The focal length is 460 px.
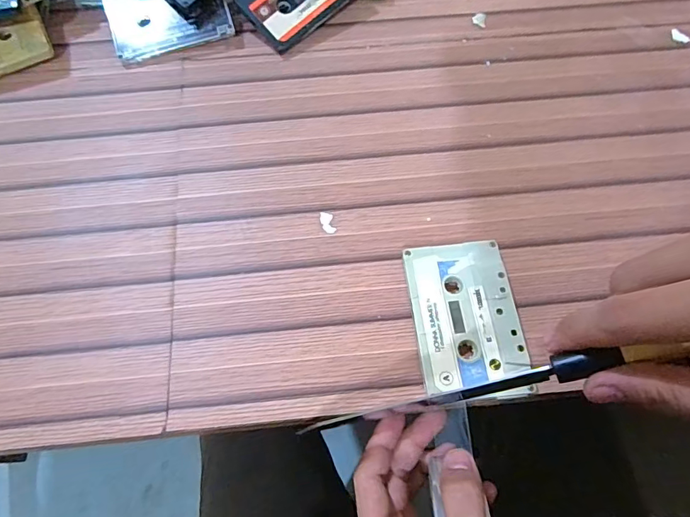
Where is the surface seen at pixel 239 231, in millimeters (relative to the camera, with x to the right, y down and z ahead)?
(-75, -19, 323)

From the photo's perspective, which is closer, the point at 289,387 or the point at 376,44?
the point at 289,387

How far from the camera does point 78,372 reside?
28.2cm

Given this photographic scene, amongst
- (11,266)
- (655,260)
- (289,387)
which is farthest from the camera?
(11,266)

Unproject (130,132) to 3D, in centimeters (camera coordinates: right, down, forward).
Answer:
(-17.1, -10.0, 35.9)

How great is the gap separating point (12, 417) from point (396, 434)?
234mm

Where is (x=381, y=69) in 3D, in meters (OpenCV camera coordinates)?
(0.031, -0.158, 0.383)

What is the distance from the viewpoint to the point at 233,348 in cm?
29.0

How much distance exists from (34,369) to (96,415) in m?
0.05

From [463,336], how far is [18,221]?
0.32 m

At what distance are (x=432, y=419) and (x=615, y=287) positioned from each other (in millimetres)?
140

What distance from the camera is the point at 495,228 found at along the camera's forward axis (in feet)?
1.07

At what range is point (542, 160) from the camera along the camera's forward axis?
0.35 meters

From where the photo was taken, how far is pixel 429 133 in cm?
35.7

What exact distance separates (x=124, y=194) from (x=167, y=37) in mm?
153

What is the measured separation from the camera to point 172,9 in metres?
0.39

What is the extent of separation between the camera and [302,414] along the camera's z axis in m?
0.27

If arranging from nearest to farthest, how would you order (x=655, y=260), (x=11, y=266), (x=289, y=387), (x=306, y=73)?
(x=655, y=260) < (x=289, y=387) < (x=11, y=266) < (x=306, y=73)

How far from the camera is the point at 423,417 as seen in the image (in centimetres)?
29.4

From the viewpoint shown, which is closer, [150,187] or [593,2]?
[150,187]

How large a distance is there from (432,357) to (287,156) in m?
0.18

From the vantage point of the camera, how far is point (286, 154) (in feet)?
1.15
